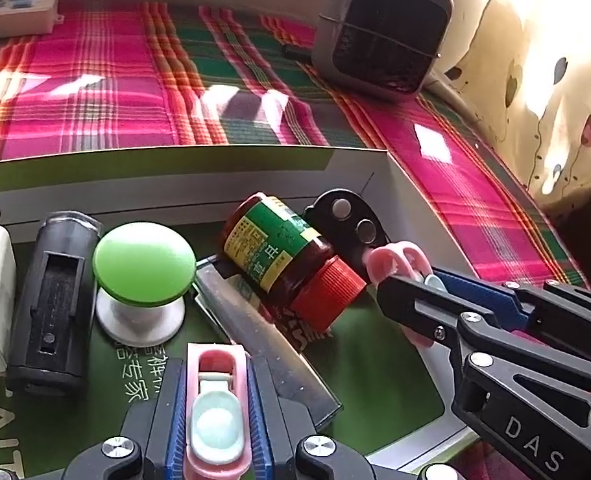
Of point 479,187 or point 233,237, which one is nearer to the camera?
point 233,237

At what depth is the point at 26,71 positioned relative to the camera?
220 mm

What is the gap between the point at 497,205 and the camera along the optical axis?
32.5cm

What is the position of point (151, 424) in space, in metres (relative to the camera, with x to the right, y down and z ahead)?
(-0.031, 0.042, 0.079)

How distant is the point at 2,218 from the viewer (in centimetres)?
13.3

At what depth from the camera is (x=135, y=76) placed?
25.7cm

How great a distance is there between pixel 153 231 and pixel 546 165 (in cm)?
56.0

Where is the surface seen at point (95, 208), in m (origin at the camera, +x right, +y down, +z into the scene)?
(-0.084, -0.014, 0.155)

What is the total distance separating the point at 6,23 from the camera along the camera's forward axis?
0.241m

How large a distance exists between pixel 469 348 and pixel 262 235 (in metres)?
0.084

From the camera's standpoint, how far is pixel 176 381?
0.331ft

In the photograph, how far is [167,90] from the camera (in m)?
0.254

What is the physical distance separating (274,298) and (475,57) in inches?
22.18

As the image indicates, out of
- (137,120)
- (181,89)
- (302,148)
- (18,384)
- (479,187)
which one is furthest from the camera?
(479,187)

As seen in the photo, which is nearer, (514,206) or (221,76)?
(221,76)

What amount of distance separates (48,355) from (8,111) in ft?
0.558

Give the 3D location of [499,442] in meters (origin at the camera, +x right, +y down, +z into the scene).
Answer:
(0.054, 0.048, 0.082)

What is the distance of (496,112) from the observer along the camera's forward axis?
1.765 ft

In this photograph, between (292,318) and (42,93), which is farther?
(42,93)

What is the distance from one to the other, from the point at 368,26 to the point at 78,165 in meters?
0.282

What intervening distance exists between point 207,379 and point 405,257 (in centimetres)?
9.9

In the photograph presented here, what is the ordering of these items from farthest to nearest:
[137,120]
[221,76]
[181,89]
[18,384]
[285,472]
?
[221,76] → [181,89] → [137,120] → [18,384] → [285,472]

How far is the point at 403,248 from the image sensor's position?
0.566 feet
